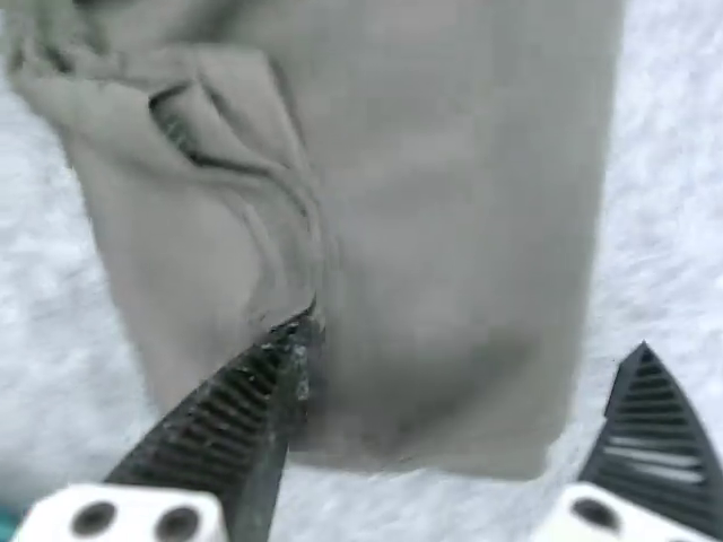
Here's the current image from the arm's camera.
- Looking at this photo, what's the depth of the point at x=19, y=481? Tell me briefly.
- About 8.4 inches from the camera.
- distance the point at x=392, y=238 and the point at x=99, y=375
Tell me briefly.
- Approximately 4.7 inches.
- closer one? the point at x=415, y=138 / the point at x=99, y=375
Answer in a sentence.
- The point at x=415, y=138 is closest.
